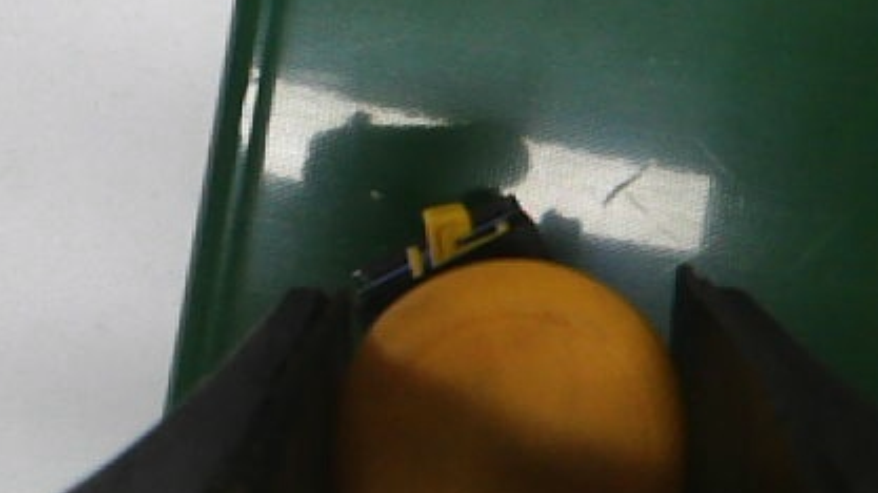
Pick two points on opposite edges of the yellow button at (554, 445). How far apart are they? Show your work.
Actual span ≈ 3.8 cm
Endpoints: (340, 445), (681, 445)
Span in the image = 681 - 340 = 341 px
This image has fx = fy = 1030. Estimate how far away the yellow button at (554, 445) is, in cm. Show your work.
Distance = focal length · actual span / span in the image = 1030 · 3.8 / 341 = 11.5 cm
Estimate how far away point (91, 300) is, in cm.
25.4
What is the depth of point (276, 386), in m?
0.10
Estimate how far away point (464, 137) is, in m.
0.19
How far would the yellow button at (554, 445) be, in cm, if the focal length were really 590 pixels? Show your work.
Distance = focal length · actual span / span in the image = 590 · 3.8 / 341 = 6.6 cm
